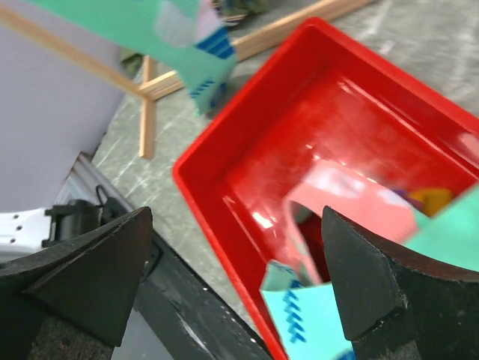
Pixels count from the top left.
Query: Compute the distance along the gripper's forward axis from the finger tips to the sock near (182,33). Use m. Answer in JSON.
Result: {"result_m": 0.276}
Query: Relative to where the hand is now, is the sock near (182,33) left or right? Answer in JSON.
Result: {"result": "left"}
